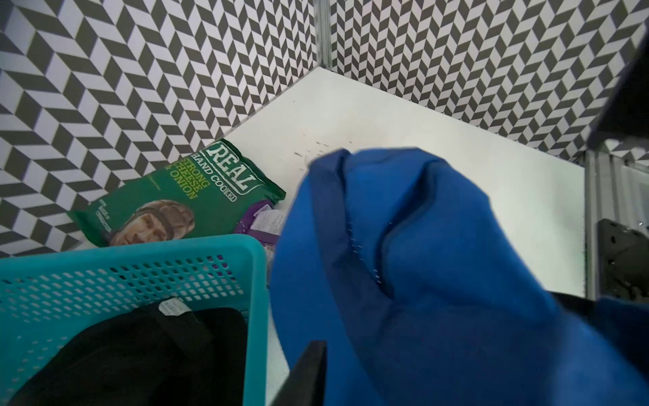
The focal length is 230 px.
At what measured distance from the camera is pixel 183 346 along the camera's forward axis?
0.819 ft

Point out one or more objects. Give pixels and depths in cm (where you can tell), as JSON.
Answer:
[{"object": "teal basket", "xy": [140, 249], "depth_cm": 23.4}, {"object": "baseball cap", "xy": [404, 263]}, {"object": "green crisp packet", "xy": [183, 196], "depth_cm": 37.7}]

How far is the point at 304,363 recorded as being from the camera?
0.242ft

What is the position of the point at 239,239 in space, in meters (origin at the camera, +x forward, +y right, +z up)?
(0.240, -0.109, -0.023)

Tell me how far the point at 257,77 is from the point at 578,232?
27.58 inches

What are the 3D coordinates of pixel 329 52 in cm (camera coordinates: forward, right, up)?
(67.5, -3.7, 45.9)

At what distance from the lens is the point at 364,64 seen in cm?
64.8

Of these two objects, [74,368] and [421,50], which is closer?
[74,368]

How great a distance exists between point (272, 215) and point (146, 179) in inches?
9.42

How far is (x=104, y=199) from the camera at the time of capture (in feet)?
1.187

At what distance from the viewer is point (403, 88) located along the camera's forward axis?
0.630 m

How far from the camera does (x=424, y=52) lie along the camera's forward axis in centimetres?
55.1

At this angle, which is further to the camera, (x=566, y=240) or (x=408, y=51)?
(x=408, y=51)

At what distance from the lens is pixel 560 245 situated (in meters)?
0.385

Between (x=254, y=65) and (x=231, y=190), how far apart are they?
0.958 feet

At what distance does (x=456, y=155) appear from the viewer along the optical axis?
49.1 centimetres

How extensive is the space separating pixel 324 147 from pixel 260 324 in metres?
0.372

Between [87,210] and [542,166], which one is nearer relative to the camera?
[87,210]
